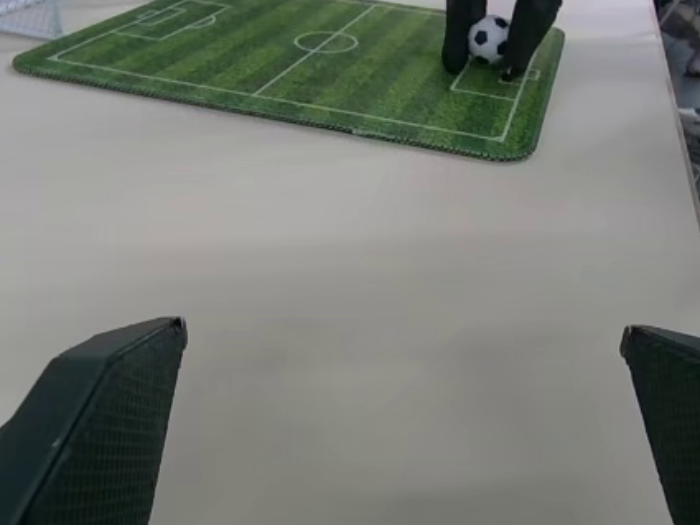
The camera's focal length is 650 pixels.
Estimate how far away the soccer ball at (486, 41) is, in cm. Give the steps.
Physical size ≈ 1.9 cm
Edge pixels: (482, 59), (493, 16)
Apparent size = √((493 − 482)² + (59 − 16)²) = 44 px
Distance = focal length × physical size / apparent size = 650 × 1.9 / 44 = 28.1 cm
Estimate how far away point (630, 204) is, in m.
0.213
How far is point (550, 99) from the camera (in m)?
0.281
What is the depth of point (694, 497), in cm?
8.1
